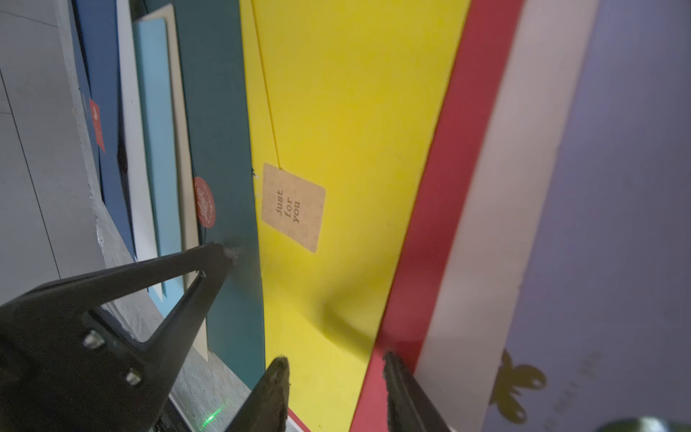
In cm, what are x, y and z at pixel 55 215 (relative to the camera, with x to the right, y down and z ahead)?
(-41.0, -1.9, 35.2)

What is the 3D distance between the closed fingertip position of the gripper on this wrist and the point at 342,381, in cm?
2.8

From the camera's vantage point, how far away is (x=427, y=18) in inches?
2.54

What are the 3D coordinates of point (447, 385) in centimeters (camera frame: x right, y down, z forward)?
(4.0, 5.2, 8.6)

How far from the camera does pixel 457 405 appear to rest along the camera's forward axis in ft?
0.280

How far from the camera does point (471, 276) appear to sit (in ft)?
0.242

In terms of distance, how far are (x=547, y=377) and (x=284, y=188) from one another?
10.8 centimetres

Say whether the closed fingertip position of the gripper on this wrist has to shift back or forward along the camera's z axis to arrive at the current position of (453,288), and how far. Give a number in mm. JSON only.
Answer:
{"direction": "back", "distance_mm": 18}

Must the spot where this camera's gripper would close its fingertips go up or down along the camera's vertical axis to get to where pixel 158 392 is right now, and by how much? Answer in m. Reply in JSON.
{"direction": "down", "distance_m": 0.019}

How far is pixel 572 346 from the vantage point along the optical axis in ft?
0.207

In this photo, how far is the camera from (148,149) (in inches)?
6.77

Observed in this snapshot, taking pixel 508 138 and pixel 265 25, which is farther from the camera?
pixel 265 25

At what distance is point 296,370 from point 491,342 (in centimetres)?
10.3

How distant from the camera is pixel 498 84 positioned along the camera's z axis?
0.198 feet

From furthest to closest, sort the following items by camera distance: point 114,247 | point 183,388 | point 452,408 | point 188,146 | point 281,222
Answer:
point 114,247
point 183,388
point 188,146
point 281,222
point 452,408

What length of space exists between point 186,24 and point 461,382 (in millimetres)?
191

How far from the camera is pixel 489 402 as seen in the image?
79mm

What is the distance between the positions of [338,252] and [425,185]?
4.2 centimetres

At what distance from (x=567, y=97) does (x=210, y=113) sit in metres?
0.141

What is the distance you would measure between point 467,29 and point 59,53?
47.2 centimetres

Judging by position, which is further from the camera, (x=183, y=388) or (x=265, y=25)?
(x=183, y=388)

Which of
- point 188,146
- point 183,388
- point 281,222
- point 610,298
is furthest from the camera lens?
point 183,388

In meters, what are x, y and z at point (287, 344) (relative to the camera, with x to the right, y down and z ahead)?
(-0.027, 0.060, 0.135)

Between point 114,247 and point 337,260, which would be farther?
point 114,247

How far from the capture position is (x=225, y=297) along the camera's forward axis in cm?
16.4

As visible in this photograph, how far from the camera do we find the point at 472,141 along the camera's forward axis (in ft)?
0.216

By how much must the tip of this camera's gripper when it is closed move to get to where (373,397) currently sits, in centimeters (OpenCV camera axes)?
(1.6, 1.9, 1.2)
